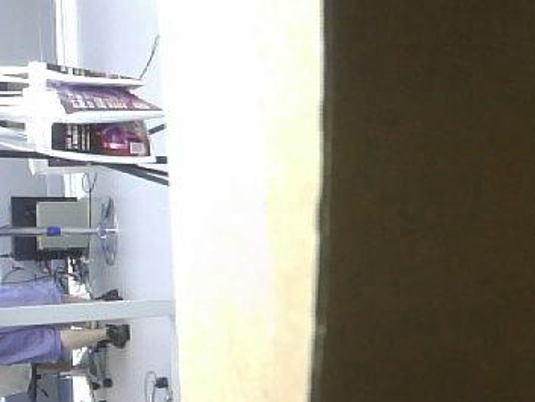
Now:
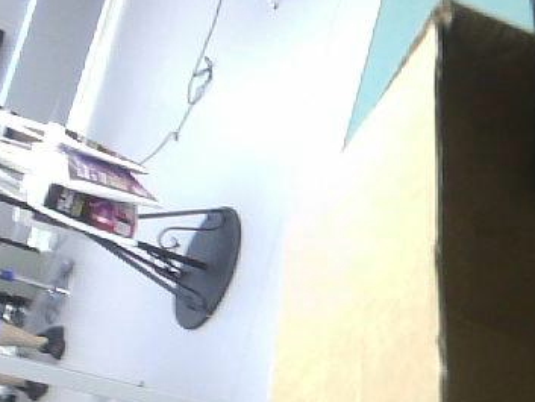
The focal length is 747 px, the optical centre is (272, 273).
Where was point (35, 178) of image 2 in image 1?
[36, 123]
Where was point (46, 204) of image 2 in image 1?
[54, 146]
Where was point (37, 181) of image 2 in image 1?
[38, 126]
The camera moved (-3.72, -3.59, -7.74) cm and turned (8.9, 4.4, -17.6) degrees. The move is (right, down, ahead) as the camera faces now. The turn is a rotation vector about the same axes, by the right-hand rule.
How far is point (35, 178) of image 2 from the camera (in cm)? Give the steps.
Match in image 1: (36, 123)
Lens distortion: small
Corrected for the turn = (36, 123) rotated by (-8.9, -4.4, 17.6) degrees = (19, 165)
Disparity in x = 19 − 35 = -16 px
Pixels from centre = 19 − 272 = -253 px
Depth = (focal length × move right − pixels from centre × move ahead) ÷ disparity = (747 × (-3.72) − (-253) × (-7.74)) ÷ (-16) = (-2778.84 − 1958.22) ÷ (-16) = -4737.06 ÷ (-16) = 296.1 cm
